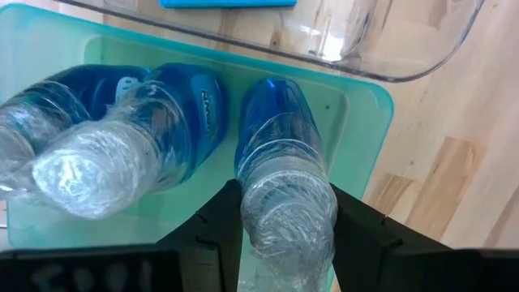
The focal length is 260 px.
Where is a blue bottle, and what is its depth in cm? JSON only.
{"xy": [279, 146], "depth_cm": 10.4}
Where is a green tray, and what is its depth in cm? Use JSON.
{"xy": [366, 122], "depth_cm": 24.5}
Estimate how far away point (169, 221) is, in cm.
27.8
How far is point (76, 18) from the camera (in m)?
0.23
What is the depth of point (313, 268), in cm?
8.3
